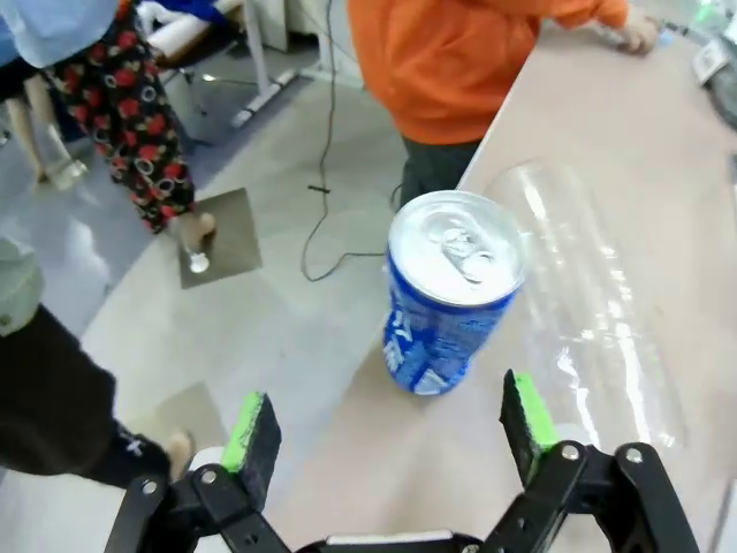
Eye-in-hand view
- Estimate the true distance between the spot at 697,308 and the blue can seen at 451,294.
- Roughly 11.0 inches
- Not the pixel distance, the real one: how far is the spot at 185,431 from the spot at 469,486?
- Roughly 41.1 inches
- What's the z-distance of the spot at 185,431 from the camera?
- Roughly 40.9 inches
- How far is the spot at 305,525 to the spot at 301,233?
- Roughly 48.5 inches
